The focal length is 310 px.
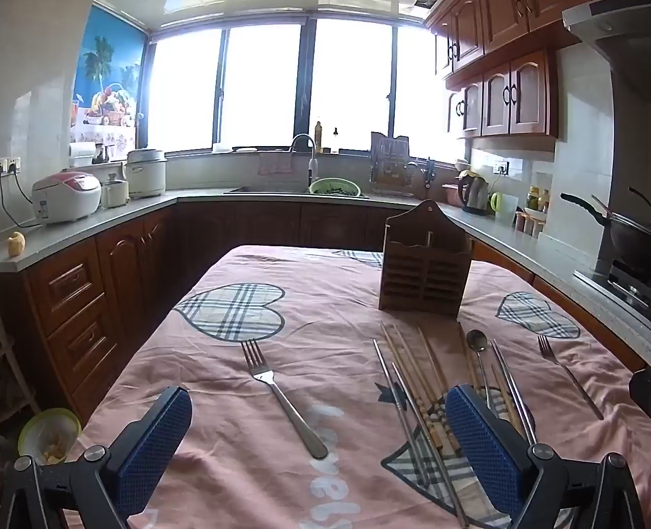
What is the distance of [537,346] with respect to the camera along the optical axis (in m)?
0.384

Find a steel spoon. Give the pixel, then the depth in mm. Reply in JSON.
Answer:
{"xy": [478, 347], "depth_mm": 383}

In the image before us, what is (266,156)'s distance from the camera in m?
2.009

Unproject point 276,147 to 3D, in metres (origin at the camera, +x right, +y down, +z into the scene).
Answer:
(-0.334, -0.829, 2.092)

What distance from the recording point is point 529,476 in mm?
54

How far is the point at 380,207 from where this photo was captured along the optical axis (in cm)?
148.9

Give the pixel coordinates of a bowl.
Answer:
[50, 434]

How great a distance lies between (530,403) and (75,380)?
3.728 ft

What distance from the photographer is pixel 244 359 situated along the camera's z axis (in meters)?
0.336

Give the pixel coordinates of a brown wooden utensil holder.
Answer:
[425,267]

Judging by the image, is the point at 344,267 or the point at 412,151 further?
the point at 412,151

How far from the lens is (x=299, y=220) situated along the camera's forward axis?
1.561 m

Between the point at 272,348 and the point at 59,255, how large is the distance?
820mm

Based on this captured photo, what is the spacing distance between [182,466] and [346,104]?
2207 millimetres

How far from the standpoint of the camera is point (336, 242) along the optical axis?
5.189 feet

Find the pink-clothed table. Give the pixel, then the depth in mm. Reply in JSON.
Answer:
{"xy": [226, 456], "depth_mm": 213}

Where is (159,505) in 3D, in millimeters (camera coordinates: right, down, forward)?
(-122, 176, 156)

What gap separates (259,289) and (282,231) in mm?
1092

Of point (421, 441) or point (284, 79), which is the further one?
point (284, 79)

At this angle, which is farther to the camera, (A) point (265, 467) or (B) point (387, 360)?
(B) point (387, 360)

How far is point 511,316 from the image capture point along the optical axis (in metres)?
0.478
